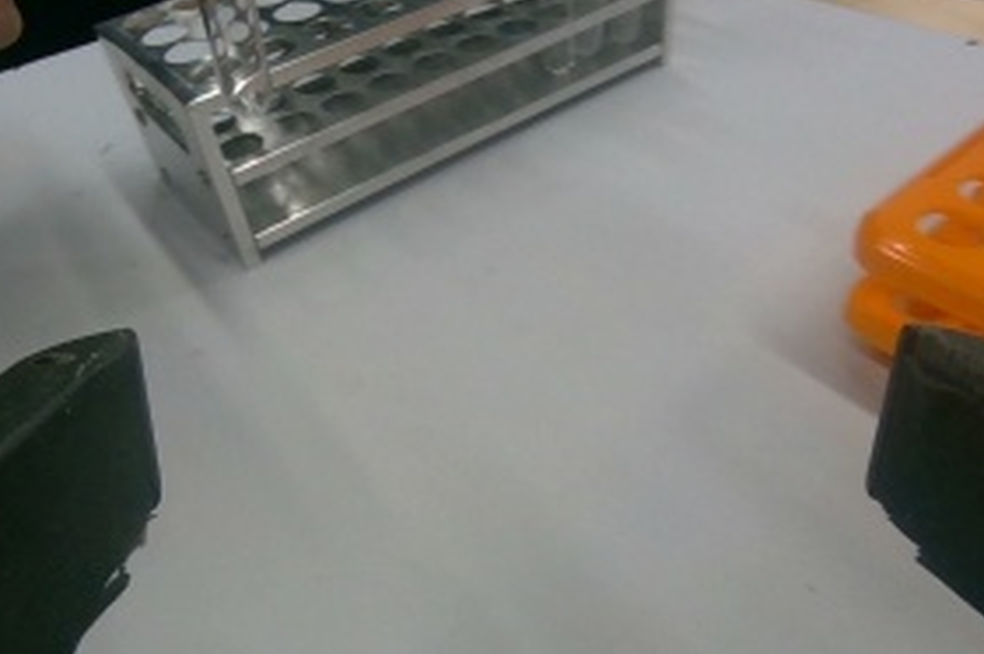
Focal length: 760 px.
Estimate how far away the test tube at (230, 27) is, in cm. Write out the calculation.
Physical size ≈ 2.1 cm
Endpoints: (207, 32), (262, 21)
Apparent size = sqrt((262 - 207)^2 + (32 - 21)^2) = 56 px
Distance from the camera = focal length * physical size / apparent size = 760 * 2.1 / 56 = 28.5 cm
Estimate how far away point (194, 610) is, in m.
0.20
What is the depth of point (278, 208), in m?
0.30
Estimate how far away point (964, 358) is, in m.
0.07
